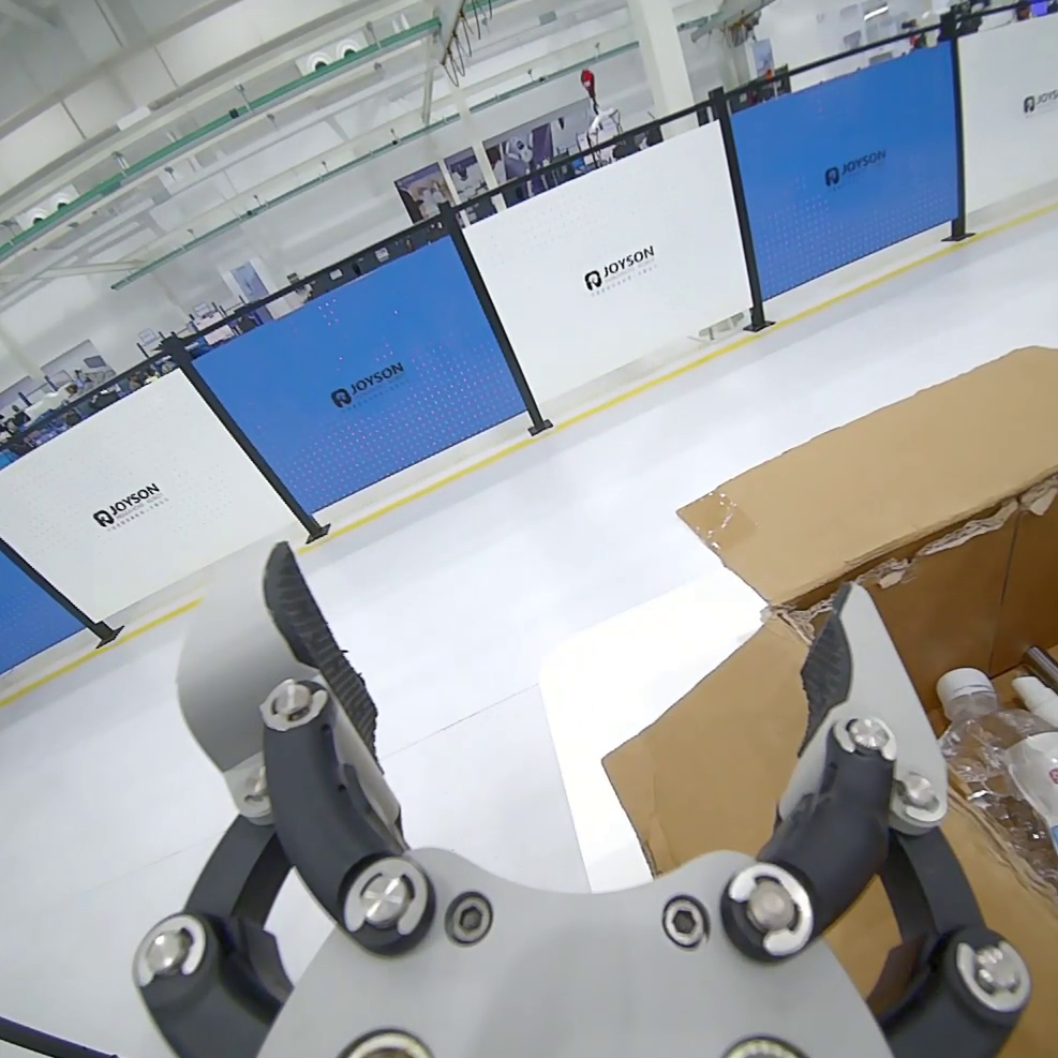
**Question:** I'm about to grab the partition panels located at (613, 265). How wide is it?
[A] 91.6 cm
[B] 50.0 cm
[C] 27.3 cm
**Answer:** A

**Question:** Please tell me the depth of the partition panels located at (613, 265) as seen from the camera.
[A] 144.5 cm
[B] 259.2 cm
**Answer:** B

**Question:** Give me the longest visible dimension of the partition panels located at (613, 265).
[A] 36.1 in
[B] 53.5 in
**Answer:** B

